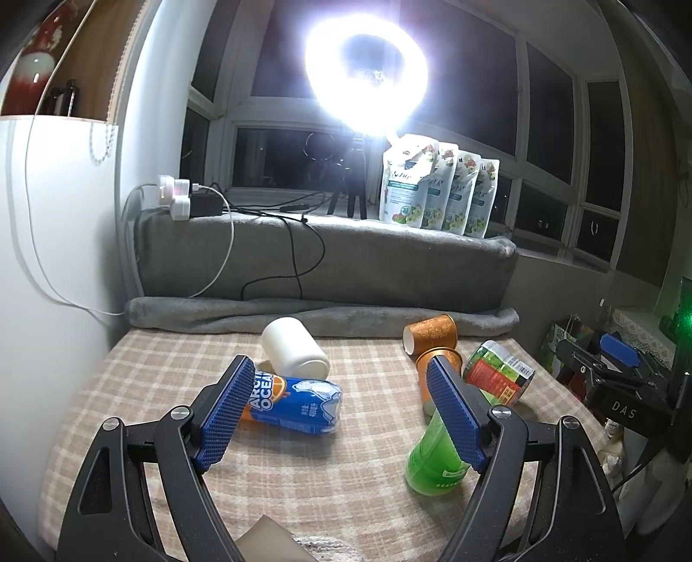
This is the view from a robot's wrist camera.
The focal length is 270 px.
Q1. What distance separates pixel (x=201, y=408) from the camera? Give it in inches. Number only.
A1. 3.0

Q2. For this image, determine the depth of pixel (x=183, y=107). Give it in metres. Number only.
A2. 0.532

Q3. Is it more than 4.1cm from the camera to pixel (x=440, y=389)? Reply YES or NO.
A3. YES

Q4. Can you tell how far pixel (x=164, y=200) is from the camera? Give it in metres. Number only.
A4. 0.373

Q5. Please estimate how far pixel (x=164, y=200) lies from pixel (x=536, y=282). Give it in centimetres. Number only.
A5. 87.9

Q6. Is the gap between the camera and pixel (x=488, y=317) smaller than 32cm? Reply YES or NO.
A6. NO

